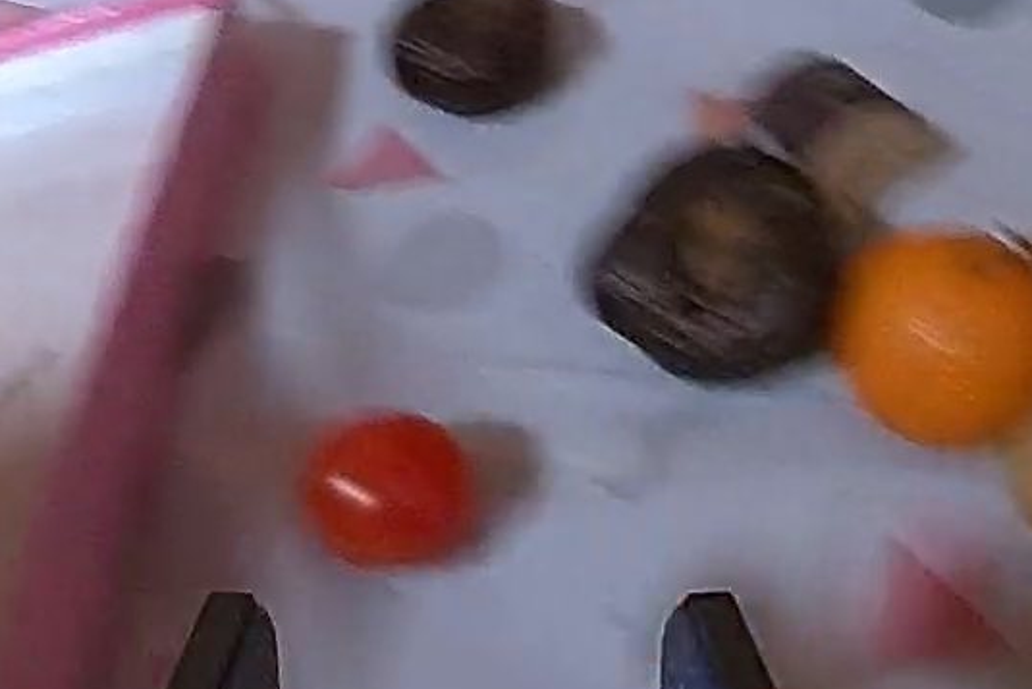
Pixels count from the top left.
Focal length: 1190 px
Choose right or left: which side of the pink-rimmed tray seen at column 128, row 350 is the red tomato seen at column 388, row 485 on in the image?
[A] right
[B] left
A
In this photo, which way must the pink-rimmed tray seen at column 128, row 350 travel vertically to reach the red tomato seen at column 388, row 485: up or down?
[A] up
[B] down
B
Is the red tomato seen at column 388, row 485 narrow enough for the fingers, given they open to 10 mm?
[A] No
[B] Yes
A
